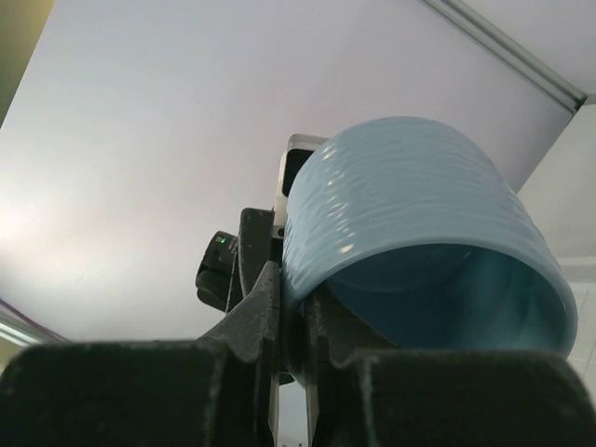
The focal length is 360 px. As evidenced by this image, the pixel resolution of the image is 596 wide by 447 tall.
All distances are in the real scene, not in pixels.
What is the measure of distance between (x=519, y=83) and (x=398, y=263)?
0.739 metres

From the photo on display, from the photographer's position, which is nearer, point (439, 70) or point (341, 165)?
point (341, 165)

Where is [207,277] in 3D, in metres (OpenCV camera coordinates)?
(-0.080, 0.046, 0.312)

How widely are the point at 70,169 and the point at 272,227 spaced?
0.677m

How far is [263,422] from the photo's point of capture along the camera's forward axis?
66 millimetres

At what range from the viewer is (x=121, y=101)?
0.700m

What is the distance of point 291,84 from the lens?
2.318ft

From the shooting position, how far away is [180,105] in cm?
70.7

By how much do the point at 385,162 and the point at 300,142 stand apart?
0.462 feet

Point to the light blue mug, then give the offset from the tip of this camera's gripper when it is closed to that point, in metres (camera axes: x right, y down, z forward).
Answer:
(410, 213), offset (0.032, -0.020, -0.048)

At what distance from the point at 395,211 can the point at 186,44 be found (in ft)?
2.327

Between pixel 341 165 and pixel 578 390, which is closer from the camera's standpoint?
pixel 578 390

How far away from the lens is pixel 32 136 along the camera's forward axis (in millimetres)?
709

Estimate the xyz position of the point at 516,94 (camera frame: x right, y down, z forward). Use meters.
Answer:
(0.435, -0.260, 0.727)

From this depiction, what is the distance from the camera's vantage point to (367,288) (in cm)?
17.8

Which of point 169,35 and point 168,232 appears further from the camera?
point 168,232

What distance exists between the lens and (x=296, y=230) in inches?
5.13

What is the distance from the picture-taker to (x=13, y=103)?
695 millimetres
